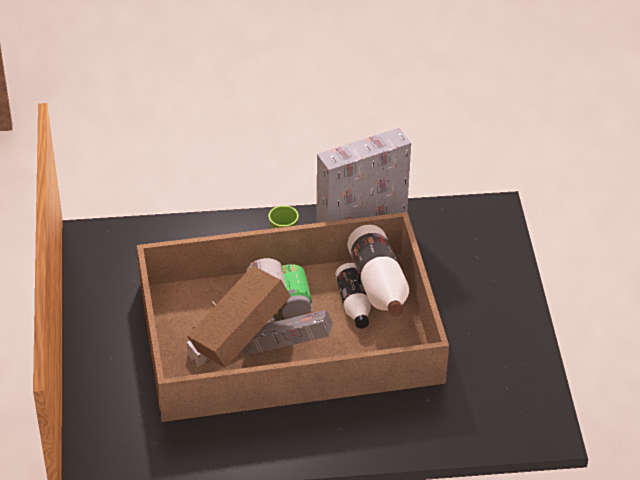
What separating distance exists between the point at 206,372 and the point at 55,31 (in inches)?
100.70

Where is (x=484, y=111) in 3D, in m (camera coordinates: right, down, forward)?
(0.533, -0.416, 5.726)

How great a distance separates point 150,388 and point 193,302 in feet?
0.840

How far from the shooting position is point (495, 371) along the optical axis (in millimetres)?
3746

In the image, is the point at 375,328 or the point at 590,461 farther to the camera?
the point at 590,461

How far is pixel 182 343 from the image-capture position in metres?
3.790

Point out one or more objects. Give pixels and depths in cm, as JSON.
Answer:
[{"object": "box", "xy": [239, 316], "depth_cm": 363.0}]

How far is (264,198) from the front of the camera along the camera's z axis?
17.812 feet

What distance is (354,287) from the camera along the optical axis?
3832 mm

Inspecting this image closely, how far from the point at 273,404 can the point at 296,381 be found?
80 mm

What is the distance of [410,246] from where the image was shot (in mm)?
3860

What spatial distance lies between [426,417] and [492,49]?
2.533 meters

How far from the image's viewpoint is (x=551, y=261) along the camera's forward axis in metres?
5.249

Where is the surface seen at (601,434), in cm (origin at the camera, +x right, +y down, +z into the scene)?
(76.2, 52.6, 478.7)

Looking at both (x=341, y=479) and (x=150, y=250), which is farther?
(x=150, y=250)

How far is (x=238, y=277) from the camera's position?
3.930 meters

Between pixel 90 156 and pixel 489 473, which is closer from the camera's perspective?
pixel 489 473

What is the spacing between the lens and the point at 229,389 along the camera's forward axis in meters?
3.608
